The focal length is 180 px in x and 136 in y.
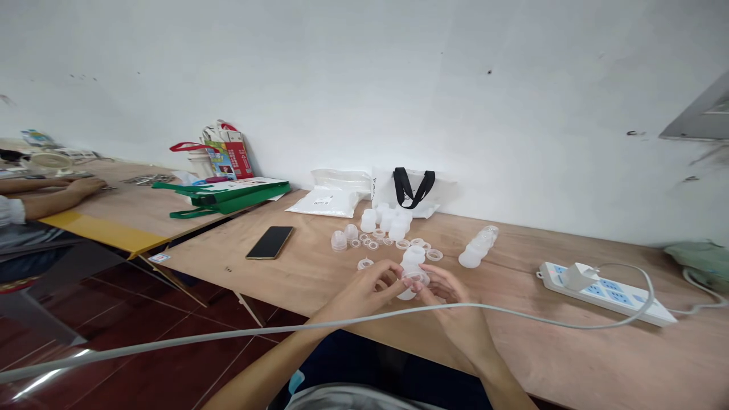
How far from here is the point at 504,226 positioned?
2.432 feet

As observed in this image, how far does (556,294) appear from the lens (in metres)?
0.431

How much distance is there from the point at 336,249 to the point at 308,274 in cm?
11.2

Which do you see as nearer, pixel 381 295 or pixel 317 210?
pixel 381 295

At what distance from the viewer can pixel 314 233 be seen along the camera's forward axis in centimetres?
59.8

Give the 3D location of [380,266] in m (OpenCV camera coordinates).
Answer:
(0.018, 0.123, 0.285)

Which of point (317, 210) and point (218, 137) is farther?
point (218, 137)

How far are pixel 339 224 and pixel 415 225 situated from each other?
11.17 inches

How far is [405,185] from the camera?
1.801ft

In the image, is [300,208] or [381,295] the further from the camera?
[300,208]

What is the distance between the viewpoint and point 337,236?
506 millimetres

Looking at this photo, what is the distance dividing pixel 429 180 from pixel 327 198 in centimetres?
40.2

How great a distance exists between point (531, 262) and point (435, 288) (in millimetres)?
434

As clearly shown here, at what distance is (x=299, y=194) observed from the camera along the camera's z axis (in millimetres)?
884

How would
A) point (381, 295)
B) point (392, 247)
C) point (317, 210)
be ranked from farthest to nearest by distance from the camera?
point (317, 210)
point (392, 247)
point (381, 295)

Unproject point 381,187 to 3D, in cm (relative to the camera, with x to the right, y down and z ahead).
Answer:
(4.1, -8.6, 61.5)

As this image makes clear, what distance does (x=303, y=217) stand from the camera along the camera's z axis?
695mm

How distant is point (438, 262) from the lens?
506 mm

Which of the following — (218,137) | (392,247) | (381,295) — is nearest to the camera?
(381,295)

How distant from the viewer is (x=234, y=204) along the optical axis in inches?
26.97

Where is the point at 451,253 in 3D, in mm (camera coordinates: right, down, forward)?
(245, 185, 545)

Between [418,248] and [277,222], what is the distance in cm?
49.6

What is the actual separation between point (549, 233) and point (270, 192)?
116.6 centimetres
